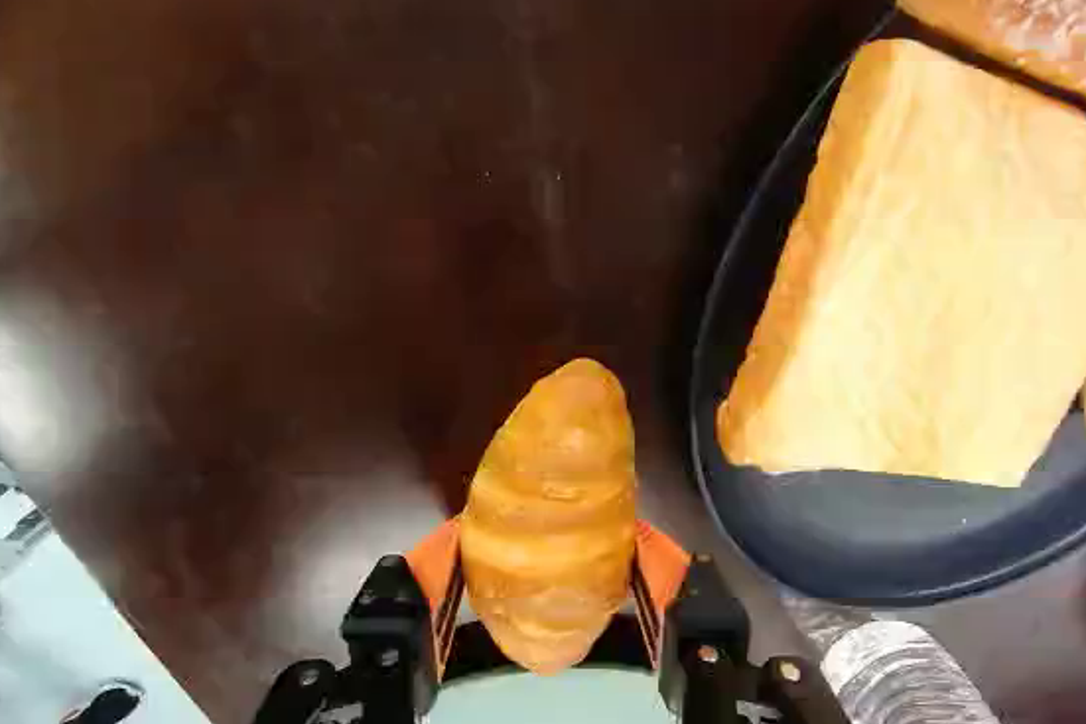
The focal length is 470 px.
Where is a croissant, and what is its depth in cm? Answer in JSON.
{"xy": [548, 515], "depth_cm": 15.5}
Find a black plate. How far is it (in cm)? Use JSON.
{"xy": [854, 537], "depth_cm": 21.1}
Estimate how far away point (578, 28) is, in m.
0.119
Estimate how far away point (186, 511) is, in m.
0.178
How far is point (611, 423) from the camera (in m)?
0.156
